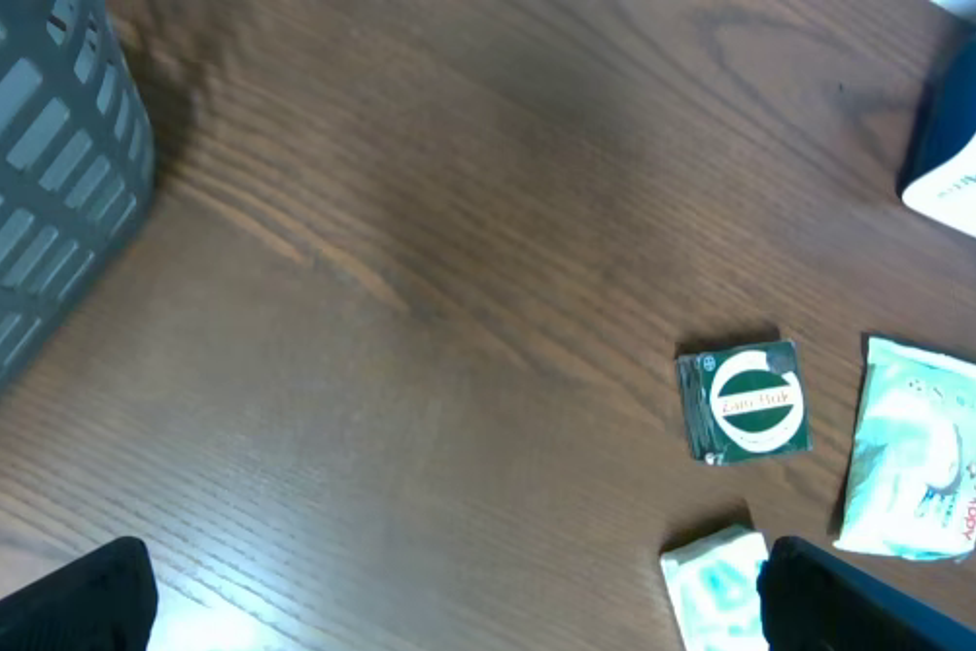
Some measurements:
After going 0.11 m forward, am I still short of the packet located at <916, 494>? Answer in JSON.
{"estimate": true}
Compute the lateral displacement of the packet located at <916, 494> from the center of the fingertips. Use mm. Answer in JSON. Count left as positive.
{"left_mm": -261}
